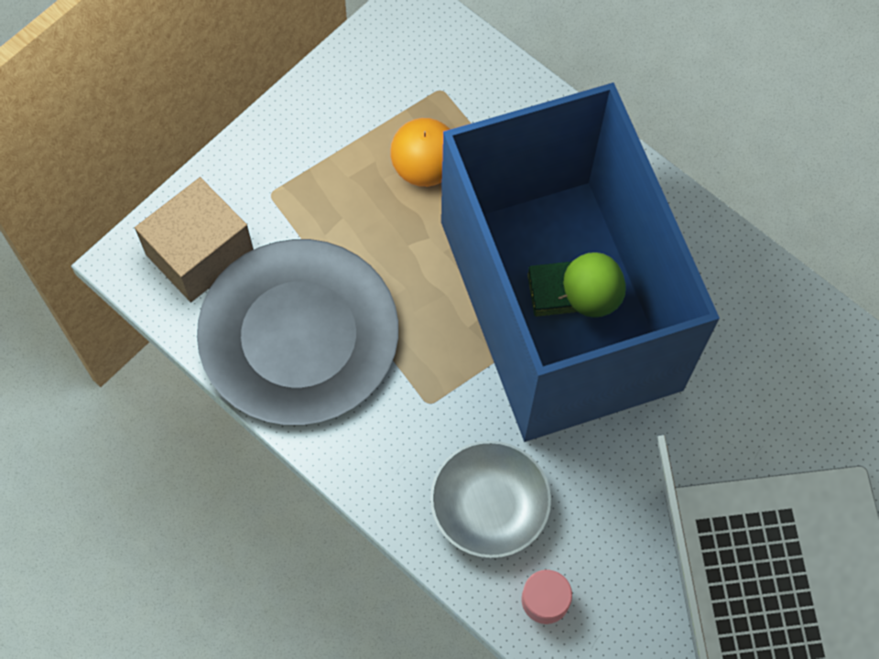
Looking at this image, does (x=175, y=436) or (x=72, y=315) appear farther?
(x=175, y=436)

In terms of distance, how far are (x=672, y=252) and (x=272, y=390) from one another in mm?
489

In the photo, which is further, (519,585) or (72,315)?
(72,315)

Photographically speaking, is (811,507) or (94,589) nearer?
(811,507)

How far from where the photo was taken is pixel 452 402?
1.659m

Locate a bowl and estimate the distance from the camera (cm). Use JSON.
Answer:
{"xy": [490, 499], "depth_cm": 161.0}

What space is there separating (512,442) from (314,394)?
0.237 meters

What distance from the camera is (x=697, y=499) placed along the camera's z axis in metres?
1.604

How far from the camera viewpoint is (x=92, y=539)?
2284 millimetres

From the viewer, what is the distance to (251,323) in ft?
5.541

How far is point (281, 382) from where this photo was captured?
5.449ft

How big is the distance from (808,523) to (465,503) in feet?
1.268

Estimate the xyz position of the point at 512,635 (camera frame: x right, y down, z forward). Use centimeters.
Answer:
(8.0, 33.7, 155.5)

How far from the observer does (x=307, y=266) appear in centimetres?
171.2

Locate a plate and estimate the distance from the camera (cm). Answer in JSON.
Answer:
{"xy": [298, 331], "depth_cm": 168.5}

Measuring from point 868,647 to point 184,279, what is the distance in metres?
0.870

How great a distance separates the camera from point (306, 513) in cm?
230.4

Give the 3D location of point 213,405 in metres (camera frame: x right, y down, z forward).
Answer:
(-0.379, 0.127, 2.374)

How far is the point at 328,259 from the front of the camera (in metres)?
1.712
